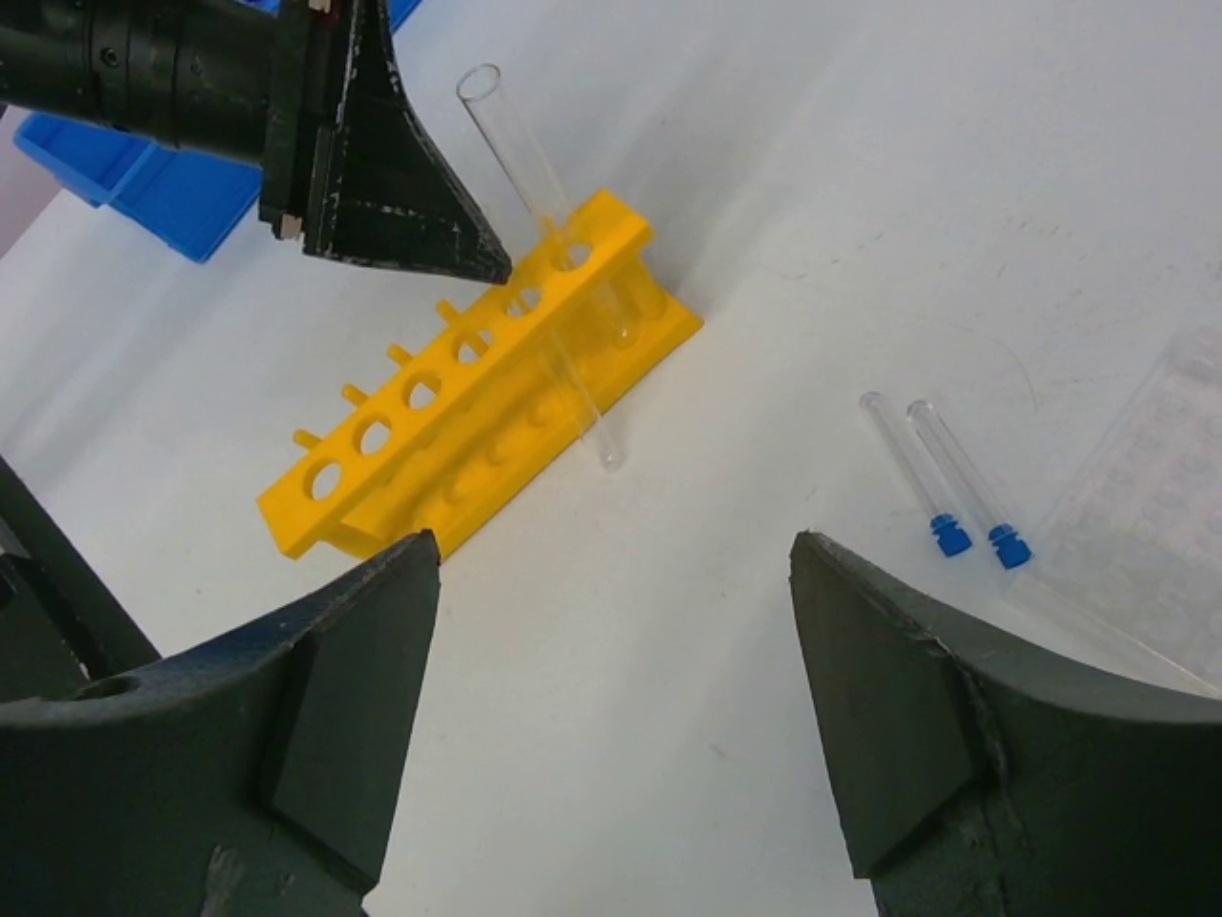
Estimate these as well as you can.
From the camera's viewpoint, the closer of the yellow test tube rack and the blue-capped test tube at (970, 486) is the blue-capped test tube.
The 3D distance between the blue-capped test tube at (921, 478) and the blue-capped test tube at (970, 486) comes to 0.02 m.
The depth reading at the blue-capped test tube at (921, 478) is 0.35 m.
